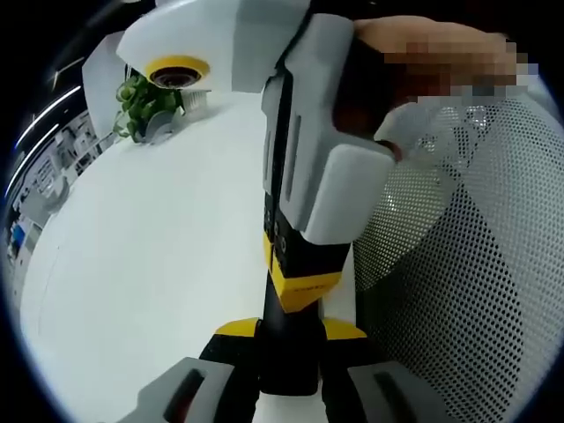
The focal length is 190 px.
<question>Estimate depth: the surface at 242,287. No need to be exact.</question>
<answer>~141 mm</answer>
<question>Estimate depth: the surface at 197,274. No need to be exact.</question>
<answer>~148 mm</answer>
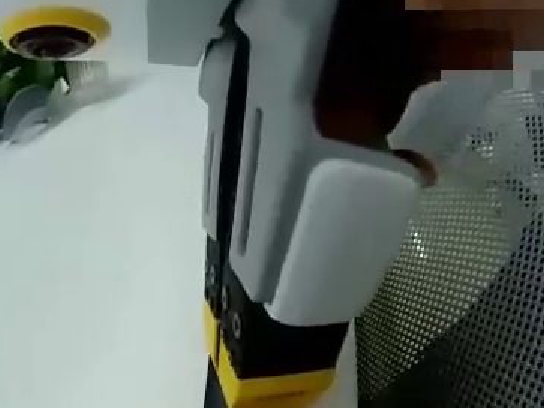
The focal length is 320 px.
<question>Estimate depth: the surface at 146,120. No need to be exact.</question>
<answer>~388 mm</answer>
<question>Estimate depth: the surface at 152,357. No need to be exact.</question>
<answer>~134 mm</answer>
